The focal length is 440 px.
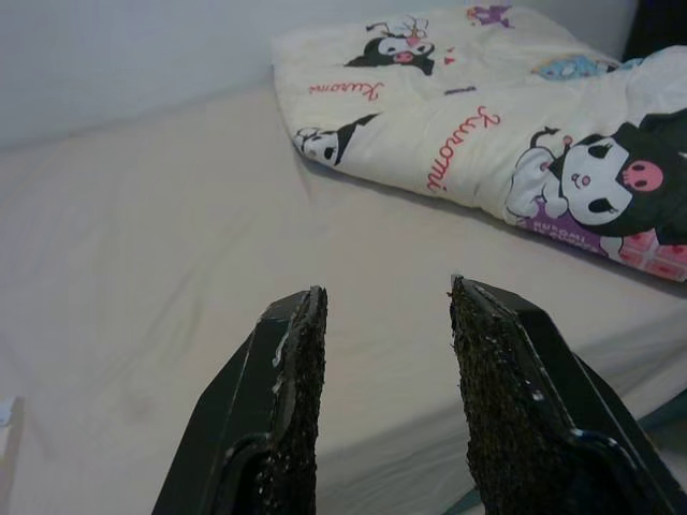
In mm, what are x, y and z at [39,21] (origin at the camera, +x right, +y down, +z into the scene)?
(-582, -448, 842)

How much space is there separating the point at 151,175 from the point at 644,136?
770 mm

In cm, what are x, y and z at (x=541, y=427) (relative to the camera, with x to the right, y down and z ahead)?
(2.8, 2.4, 6.2)

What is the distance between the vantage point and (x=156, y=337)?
1.781 ft

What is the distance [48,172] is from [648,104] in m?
1.02

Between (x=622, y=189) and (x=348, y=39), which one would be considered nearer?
(x=622, y=189)

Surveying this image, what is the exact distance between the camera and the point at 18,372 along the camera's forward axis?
0.53m

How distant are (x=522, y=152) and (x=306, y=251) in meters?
0.30

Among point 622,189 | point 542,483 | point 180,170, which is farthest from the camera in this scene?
point 180,170

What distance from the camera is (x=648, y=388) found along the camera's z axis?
519mm

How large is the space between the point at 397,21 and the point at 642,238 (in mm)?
759

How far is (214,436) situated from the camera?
0.06 meters

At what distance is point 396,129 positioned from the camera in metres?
0.62

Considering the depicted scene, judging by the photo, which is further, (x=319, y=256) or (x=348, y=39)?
(x=348, y=39)

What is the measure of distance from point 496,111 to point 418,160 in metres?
0.12

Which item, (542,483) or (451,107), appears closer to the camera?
(542,483)

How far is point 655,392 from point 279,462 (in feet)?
2.01

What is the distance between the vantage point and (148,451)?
1.455ft

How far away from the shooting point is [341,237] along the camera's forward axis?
24.05 inches

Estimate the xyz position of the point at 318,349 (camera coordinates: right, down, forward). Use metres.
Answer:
(-0.006, 0.019, 0.092)

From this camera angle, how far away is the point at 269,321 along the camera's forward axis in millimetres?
82

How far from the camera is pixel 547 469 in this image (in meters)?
0.06

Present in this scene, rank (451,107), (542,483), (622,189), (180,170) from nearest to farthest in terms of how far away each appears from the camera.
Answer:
1. (542,483)
2. (622,189)
3. (451,107)
4. (180,170)
